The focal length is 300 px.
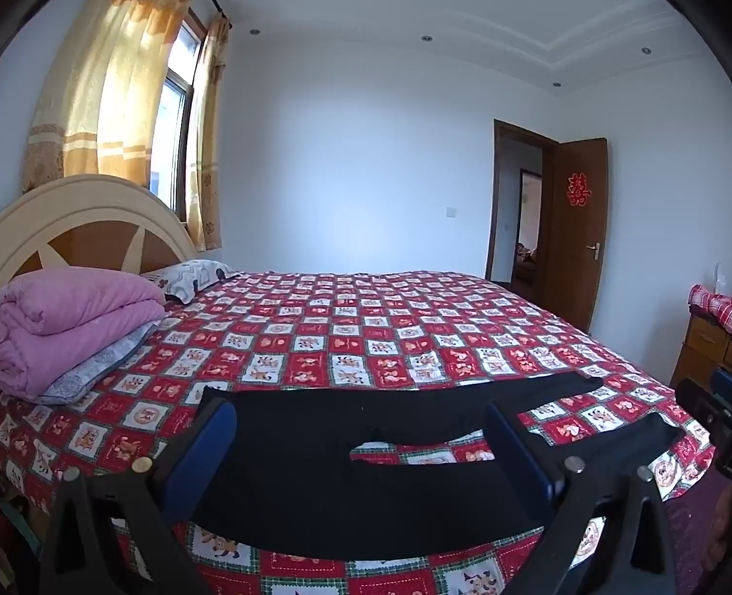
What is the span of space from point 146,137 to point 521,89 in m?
3.298

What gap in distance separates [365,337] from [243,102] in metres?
2.431

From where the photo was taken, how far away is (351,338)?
79.6 centimetres

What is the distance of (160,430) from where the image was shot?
360 mm

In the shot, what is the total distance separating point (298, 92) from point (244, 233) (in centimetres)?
134.3

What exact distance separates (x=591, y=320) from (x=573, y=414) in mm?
2469

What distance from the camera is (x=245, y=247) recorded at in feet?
7.792

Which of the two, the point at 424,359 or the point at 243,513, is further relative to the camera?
the point at 424,359

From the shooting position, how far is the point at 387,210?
247.8cm

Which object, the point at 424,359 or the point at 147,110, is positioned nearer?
the point at 424,359

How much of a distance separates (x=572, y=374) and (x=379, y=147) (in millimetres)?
2302

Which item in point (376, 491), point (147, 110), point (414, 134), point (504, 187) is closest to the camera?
point (376, 491)

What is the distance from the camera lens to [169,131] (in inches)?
54.42

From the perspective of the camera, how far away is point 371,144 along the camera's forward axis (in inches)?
90.49

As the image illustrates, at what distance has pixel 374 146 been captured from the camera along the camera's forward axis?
2.306 meters

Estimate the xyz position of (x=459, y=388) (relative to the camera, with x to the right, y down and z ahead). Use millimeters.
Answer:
(194, 185, 569)

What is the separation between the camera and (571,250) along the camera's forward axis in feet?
7.833

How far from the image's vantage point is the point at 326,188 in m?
2.352

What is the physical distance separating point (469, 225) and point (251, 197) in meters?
1.963

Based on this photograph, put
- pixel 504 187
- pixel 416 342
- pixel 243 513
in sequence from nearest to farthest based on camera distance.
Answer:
pixel 243 513 < pixel 416 342 < pixel 504 187

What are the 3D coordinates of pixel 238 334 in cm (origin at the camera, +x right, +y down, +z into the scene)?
(-34.9, 10.0, 75.5)

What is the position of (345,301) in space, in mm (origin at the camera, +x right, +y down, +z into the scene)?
(-77, 15, 1109)

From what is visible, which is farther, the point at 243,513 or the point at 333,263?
the point at 333,263
